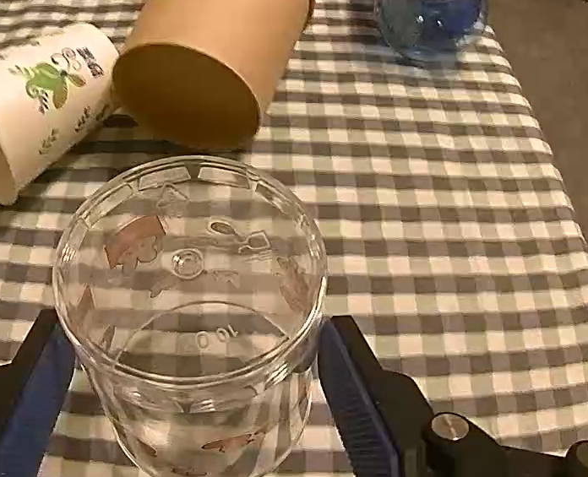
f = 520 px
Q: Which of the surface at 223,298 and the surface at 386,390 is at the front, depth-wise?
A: the surface at 386,390
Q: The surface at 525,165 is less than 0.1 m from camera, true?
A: no
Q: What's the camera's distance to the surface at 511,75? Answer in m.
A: 0.312 m
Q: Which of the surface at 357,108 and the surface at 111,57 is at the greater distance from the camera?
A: the surface at 357,108
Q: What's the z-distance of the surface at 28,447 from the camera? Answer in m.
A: 0.075 m
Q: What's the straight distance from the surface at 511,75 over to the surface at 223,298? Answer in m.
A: 0.267 m
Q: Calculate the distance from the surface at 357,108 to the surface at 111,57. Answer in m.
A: 0.135 m
